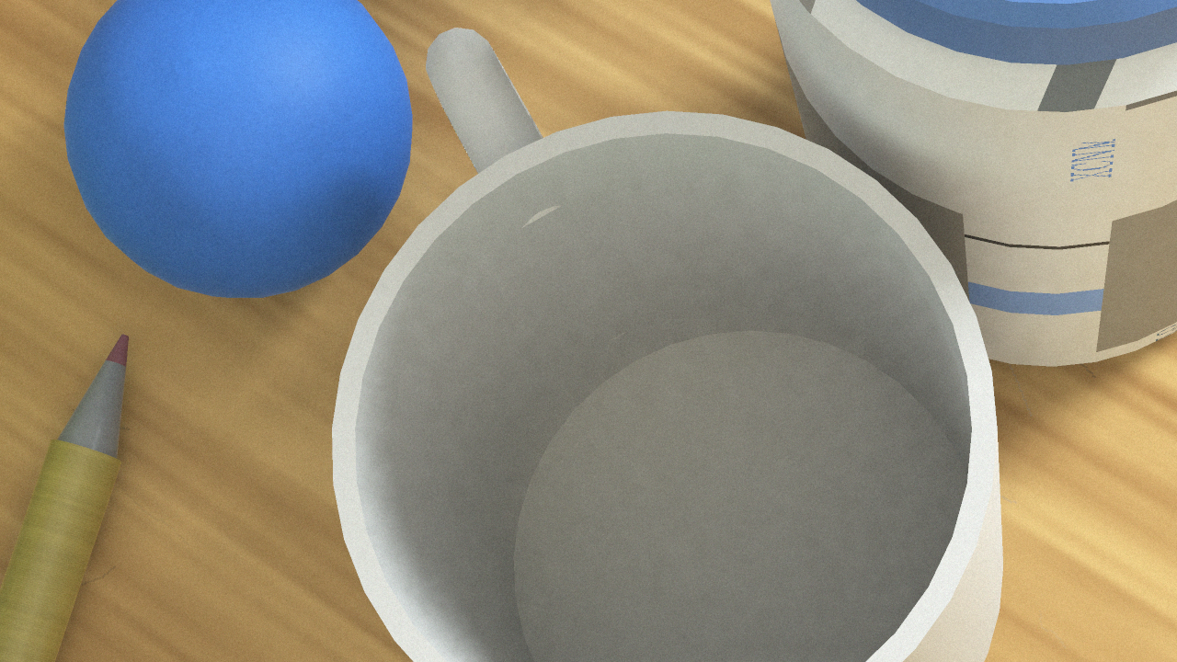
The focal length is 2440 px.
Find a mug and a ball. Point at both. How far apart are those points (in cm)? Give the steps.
Mug: at (667, 404), depth ≈ 40.4 cm
Ball: at (238, 138), depth ≈ 37.5 cm
Difference in the image plane ≈ 7.9 cm
Depth difference = 40.4 - 37.5 = 2.9 cm
Distance = √(difference in the image plane² + depth difference²) = √(7.9² + 2.9²) = 8.4 cm
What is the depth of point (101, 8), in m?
0.45
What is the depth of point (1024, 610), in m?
0.39
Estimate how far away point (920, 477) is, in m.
0.39
